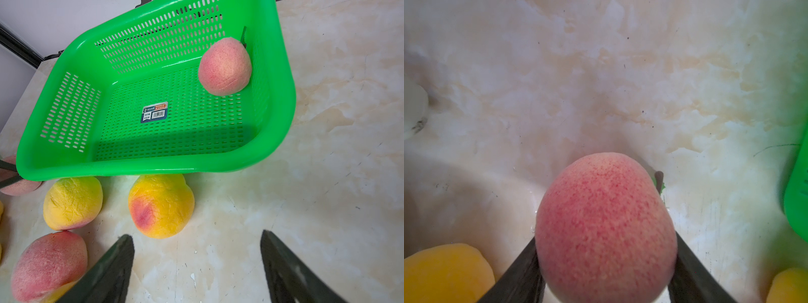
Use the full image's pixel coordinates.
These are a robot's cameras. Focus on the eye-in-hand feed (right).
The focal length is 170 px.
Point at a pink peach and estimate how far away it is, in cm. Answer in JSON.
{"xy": [603, 209], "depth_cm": 6.4}
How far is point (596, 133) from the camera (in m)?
0.12
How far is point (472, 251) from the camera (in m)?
0.11
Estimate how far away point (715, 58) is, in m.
0.12
